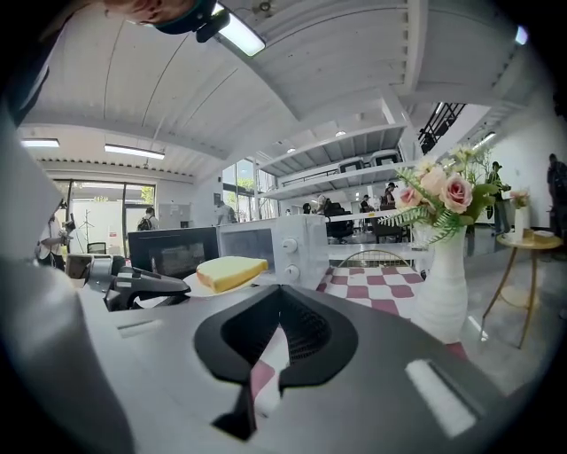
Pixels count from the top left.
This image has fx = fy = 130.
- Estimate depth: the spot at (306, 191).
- 180.2 cm
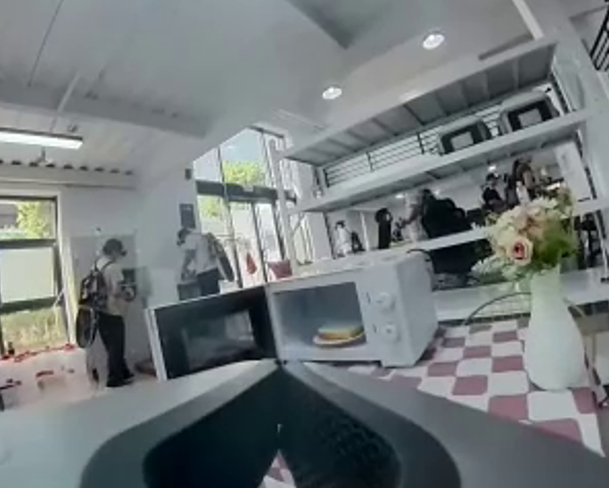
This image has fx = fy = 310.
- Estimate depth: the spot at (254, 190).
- 573.3 cm
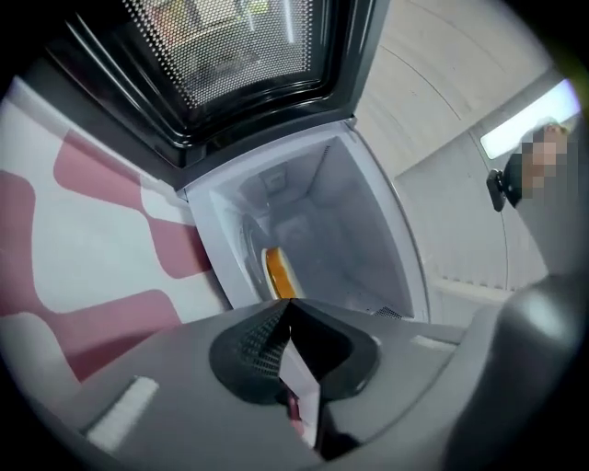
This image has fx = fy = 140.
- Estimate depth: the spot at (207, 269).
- 15.6 cm
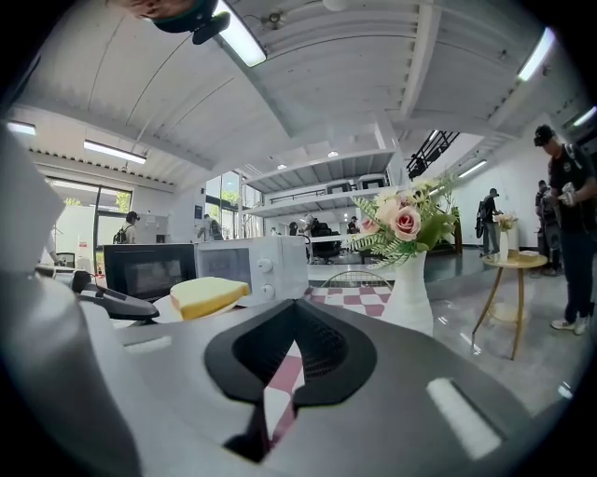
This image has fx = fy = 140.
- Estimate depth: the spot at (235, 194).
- 504.3 cm
